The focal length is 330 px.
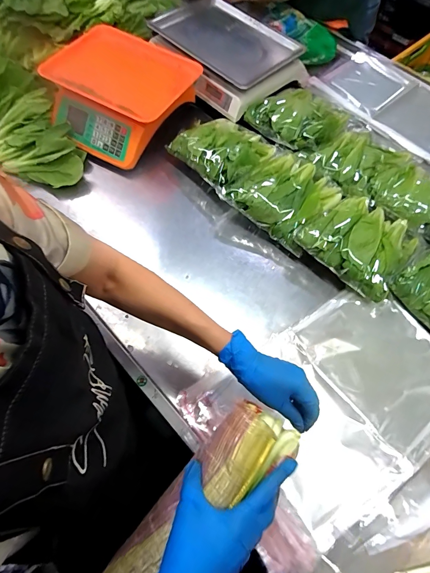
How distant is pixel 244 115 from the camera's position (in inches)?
32.56

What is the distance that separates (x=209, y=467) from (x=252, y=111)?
0.779 meters

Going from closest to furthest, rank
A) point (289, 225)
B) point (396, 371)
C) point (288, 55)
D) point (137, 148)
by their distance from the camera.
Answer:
1. point (396, 371)
2. point (289, 225)
3. point (137, 148)
4. point (288, 55)

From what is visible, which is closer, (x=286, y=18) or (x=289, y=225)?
(x=289, y=225)

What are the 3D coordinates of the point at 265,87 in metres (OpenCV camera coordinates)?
(0.123, -0.485, 0.815)

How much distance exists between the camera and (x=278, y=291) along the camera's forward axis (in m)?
0.662

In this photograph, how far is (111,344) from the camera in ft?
1.839

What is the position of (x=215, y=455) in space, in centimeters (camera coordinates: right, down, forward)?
(0.0, 18.5, 36.5)

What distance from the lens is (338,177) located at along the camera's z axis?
2.398 feet

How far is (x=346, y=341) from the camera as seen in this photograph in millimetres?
590

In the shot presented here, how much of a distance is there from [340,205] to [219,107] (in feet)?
1.315

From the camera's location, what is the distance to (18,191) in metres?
0.314

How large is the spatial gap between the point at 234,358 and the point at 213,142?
0.506 metres

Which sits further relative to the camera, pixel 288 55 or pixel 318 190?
pixel 288 55

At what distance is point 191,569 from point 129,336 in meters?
0.373

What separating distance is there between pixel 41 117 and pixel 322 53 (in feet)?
2.778

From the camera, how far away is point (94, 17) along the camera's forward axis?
85.2 centimetres

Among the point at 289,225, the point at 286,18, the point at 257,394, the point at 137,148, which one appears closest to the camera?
the point at 257,394

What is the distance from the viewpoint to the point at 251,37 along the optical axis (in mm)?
895

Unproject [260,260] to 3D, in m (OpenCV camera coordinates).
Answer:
(0.095, -0.055, 0.693)

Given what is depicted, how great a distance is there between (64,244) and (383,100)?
978mm

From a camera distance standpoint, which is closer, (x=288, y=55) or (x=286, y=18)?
(x=288, y=55)

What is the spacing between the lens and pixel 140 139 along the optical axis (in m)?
0.740
